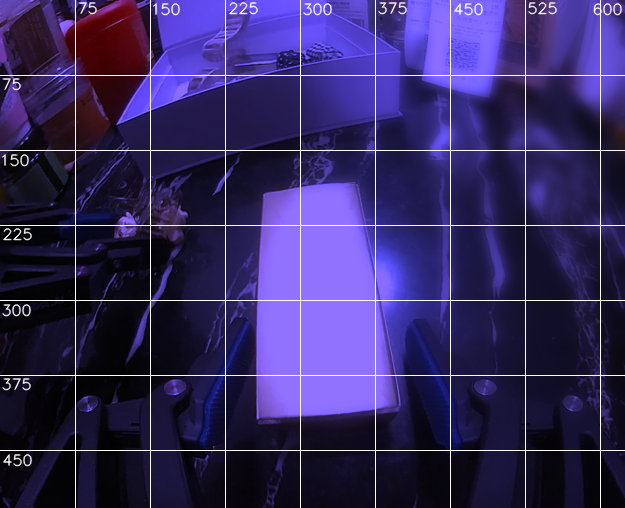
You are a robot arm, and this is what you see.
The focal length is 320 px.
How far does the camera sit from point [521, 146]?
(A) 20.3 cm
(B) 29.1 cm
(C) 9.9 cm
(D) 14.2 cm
A
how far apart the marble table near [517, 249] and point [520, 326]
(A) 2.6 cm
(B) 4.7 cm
B
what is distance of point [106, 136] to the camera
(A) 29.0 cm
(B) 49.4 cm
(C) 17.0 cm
A
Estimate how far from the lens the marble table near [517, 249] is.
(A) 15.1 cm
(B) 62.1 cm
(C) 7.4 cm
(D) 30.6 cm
A
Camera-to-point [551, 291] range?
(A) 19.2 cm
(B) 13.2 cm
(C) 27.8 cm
B
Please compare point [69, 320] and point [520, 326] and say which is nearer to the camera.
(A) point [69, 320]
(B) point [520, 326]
B
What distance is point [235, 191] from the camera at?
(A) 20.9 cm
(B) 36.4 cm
A
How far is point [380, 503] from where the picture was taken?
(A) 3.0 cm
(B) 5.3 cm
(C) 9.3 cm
C
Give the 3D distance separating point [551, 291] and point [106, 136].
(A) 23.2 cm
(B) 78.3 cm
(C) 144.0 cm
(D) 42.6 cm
D
